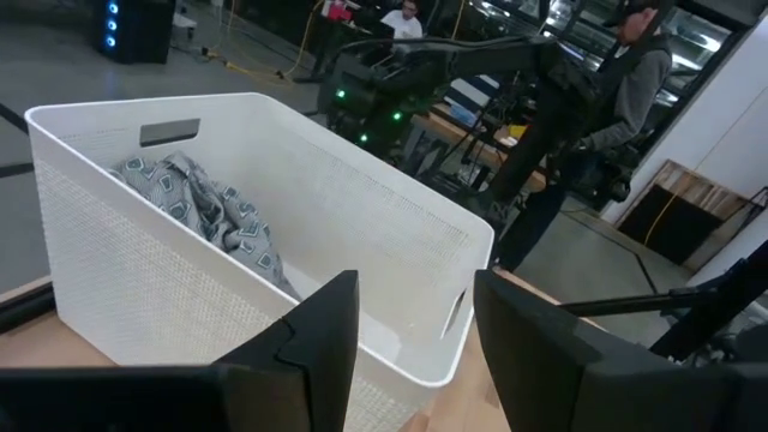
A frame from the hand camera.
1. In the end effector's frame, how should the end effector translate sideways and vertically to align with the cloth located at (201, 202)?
19.8 cm to the left; 6.1 cm down
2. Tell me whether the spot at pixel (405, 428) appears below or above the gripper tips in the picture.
below
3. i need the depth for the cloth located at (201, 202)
38.9 cm
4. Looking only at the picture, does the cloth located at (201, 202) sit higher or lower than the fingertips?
higher
